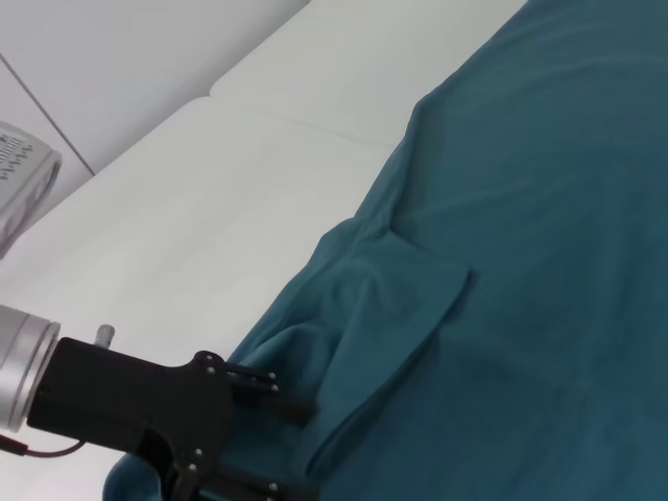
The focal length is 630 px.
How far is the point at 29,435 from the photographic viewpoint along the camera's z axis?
1.662ft

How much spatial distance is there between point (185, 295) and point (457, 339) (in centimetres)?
25.5

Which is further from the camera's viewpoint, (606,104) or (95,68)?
(95,68)

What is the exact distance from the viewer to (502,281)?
434mm

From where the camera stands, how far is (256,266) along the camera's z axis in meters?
0.55

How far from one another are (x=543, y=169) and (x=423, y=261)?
0.404 ft

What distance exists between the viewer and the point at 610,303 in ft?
1.29

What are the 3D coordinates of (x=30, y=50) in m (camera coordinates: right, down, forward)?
(-0.337, -0.219, 0.694)

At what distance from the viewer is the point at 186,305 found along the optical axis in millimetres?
543

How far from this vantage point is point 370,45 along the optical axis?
2.454 feet

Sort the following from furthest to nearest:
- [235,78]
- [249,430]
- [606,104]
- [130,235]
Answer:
[235,78], [130,235], [606,104], [249,430]

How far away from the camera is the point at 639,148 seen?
0.47 m

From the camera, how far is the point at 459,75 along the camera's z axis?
628 mm

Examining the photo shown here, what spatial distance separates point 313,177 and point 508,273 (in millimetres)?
237

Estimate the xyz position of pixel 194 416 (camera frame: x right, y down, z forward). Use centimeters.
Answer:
(-7.7, 8.8, 33.7)

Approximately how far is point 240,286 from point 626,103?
1.141 feet

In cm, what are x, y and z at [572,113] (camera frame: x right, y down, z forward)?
(19.2, -11.5, 52.8)

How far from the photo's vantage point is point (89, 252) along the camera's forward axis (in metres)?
0.66

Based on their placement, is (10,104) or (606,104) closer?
(606,104)

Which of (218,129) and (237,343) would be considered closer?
(237,343)

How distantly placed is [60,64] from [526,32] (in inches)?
20.04

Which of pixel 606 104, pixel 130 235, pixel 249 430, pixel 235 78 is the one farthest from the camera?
pixel 235 78

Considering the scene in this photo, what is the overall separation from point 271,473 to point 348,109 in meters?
0.40
